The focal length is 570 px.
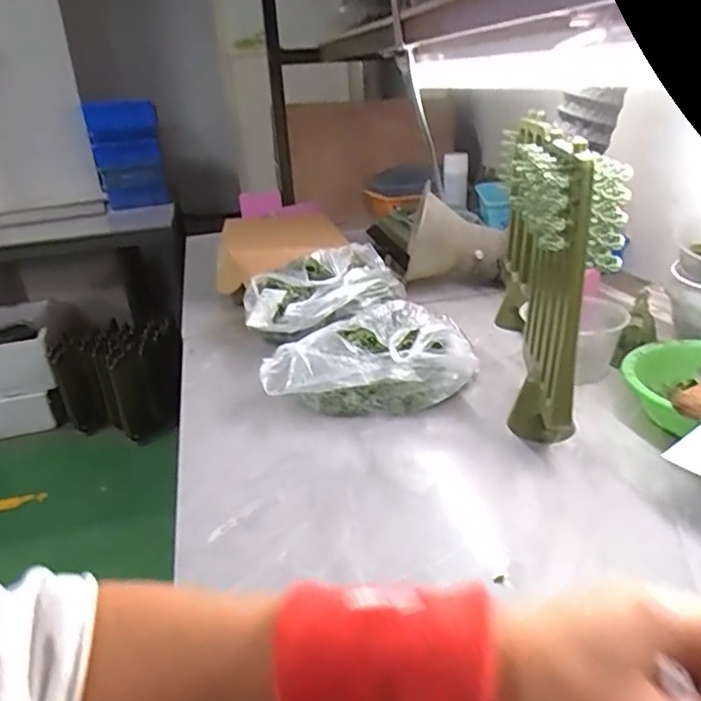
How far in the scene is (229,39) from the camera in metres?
1.98

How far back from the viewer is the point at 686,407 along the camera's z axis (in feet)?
1.95

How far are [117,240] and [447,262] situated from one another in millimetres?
1293

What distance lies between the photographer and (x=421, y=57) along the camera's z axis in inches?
38.15

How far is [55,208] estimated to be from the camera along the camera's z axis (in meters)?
2.25

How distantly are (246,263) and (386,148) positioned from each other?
798 mm

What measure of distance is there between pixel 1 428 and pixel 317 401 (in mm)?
1920

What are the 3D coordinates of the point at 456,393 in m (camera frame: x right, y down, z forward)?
(0.141, 0.058, 0.763)

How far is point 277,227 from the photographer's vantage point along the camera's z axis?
1.45 metres

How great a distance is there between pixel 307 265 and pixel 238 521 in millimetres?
528

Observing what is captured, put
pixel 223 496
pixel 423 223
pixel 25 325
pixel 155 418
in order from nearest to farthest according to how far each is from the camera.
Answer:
pixel 223 496
pixel 423 223
pixel 155 418
pixel 25 325

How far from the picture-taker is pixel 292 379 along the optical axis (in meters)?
0.74

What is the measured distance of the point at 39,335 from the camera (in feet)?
7.12

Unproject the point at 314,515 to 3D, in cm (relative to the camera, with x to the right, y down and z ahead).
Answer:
(-3.6, 16.8, 58.3)

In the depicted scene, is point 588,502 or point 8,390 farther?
point 8,390

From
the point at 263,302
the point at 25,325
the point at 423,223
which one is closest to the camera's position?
the point at 263,302

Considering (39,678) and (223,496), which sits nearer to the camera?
(39,678)

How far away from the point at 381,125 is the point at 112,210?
1.16 meters

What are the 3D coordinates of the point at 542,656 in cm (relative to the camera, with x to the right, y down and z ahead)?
(7.8, 12.4, 23.2)

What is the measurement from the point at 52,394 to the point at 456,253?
1.72 m

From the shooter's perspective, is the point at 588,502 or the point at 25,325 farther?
the point at 25,325

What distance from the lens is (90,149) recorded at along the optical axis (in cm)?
204.6

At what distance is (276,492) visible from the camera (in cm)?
63.7
